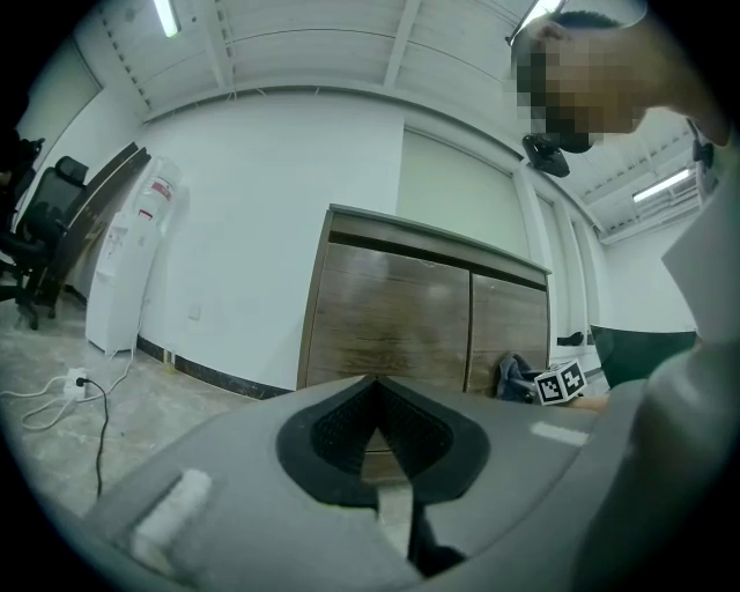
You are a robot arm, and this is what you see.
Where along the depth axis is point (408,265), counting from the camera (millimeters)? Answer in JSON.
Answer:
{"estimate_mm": 382}
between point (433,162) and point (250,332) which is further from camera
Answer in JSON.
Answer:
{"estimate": "point (433,162)"}
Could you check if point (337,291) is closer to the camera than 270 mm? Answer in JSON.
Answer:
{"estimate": false}
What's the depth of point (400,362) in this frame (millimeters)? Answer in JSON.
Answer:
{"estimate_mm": 346}
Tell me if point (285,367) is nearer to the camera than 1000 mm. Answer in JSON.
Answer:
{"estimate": true}
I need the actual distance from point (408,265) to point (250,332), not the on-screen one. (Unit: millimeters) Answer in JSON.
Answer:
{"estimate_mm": 834}
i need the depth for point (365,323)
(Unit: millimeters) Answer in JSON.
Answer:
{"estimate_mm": 345}
